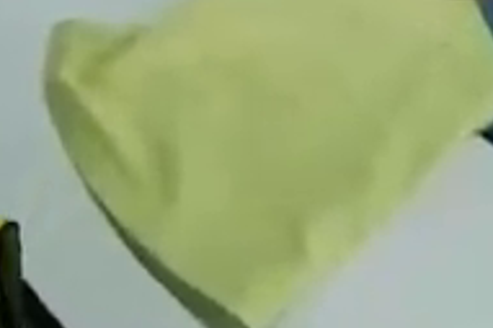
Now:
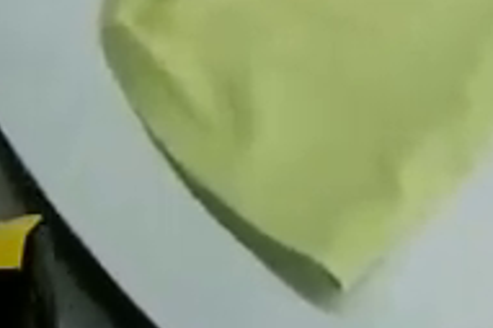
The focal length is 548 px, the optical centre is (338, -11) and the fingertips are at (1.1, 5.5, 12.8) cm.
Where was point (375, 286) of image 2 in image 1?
out of view
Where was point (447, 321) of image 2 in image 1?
out of view
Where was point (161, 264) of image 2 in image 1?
[95, 304]
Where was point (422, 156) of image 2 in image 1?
[327, 222]
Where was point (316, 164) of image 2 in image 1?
[233, 223]
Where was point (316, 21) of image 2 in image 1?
[243, 88]
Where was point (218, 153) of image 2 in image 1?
[146, 208]
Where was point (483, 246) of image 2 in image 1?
[382, 305]
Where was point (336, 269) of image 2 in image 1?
[247, 318]
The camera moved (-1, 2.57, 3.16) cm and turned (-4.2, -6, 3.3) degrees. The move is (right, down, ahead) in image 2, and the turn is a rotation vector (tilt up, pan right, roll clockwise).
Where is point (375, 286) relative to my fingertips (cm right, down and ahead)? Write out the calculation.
In image 1: out of view, so can't triangulate
Depth by eye: about 23.8 cm
Right of the camera: about 1.8 cm
Down from the camera: about 14.4 cm
Offset = (right, down, depth) - fingertips = (1.8, 14.4, 23.8) - (1.1, 5.5, 12.8) = (0.7, 8.9, 11.0) cm
Between the fingers? no
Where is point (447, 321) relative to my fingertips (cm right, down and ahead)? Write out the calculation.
In image 1: out of view, so can't triangulate
Depth by eye: about 22.2 cm
Right of the camera: about 5.2 cm
Down from the camera: about 15.8 cm
Offset = (right, down, depth) - fingertips = (5.2, 15.8, 22.2) - (1.1, 5.5, 12.8) = (4.1, 10.3, 9.4) cm
Between the fingers? no
